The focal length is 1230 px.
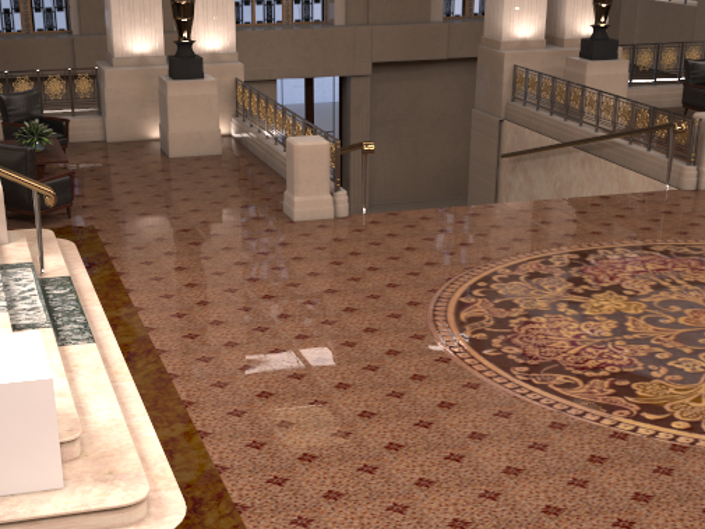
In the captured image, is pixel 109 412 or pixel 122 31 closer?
pixel 109 412

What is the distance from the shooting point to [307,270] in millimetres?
11453

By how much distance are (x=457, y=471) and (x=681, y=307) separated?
3843 mm

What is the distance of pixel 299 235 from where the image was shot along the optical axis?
12.6m

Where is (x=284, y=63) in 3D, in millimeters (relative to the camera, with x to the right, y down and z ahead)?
(-1344, -3857, 24727)

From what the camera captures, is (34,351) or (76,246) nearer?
(34,351)

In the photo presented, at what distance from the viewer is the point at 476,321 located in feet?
33.1

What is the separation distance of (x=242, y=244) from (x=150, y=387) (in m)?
3.81

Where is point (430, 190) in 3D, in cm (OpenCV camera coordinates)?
(168, -156, 2712)

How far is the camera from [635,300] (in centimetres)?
1064

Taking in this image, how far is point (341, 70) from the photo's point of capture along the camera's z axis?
25.1m

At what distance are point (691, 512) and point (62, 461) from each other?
11.9 feet

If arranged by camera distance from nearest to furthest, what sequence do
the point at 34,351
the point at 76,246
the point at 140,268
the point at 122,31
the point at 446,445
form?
the point at 34,351, the point at 446,445, the point at 140,268, the point at 76,246, the point at 122,31

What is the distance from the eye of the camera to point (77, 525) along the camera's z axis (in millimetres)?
6569

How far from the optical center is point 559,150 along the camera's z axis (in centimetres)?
1744

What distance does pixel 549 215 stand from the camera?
13445mm

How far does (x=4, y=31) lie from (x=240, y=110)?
815 cm

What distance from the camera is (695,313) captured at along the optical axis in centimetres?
1032

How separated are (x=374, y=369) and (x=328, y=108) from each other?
17245mm

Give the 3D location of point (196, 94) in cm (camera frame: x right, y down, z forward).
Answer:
(-202, -217, 1628)

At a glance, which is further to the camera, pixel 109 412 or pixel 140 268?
pixel 140 268

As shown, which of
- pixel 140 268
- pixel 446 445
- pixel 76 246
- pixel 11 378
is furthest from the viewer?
pixel 76 246

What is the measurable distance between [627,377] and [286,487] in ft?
9.84
